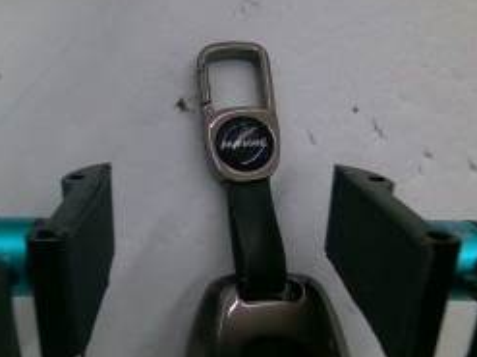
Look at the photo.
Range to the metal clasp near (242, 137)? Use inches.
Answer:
The depth of the metal clasp near (242, 137) is 4.5 inches.
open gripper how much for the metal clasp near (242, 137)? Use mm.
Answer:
The metal clasp near (242, 137) has a width of 20 millimetres.
